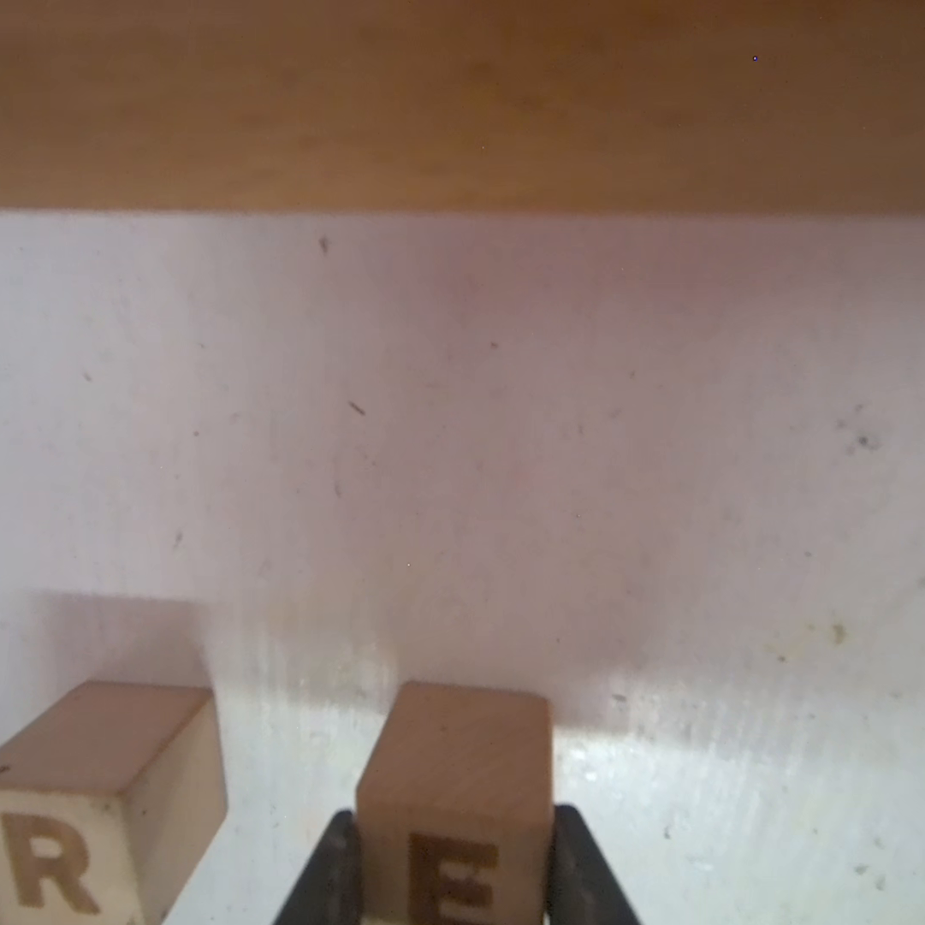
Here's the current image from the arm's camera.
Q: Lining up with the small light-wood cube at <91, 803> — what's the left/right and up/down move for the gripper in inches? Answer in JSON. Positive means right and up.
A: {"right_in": -2.4, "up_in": 0.3}
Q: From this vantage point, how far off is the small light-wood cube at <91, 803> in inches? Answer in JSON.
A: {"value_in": 3.6}
